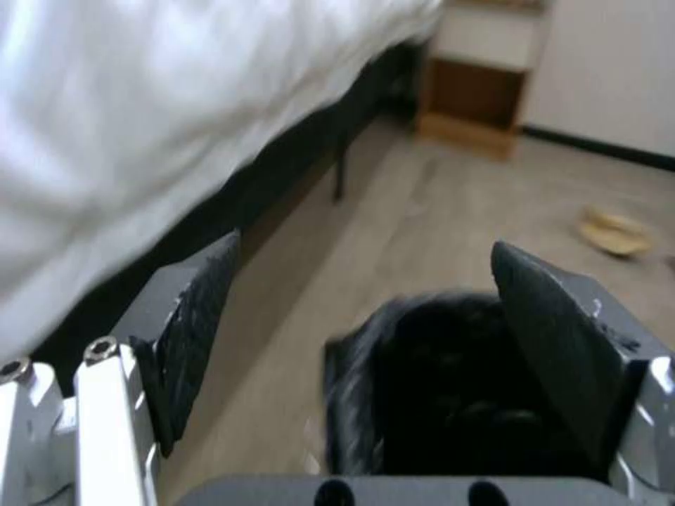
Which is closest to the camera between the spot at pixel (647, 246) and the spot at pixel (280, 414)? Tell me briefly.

I'd say the spot at pixel (280, 414).

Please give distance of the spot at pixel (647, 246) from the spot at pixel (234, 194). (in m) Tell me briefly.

Just about 1.229 m.

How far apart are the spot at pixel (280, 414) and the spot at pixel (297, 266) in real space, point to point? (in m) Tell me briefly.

About 0.337 m.

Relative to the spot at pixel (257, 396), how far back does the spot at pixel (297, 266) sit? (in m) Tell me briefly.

Just about 0.267 m.

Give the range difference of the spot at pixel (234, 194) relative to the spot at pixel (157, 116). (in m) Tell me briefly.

The spot at pixel (234, 194) sits 0.190 m further back.

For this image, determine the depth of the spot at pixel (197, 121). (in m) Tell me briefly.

It's 0.345 m away.

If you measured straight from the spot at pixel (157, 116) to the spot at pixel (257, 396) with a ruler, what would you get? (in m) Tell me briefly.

Straight line: 0.401 m.

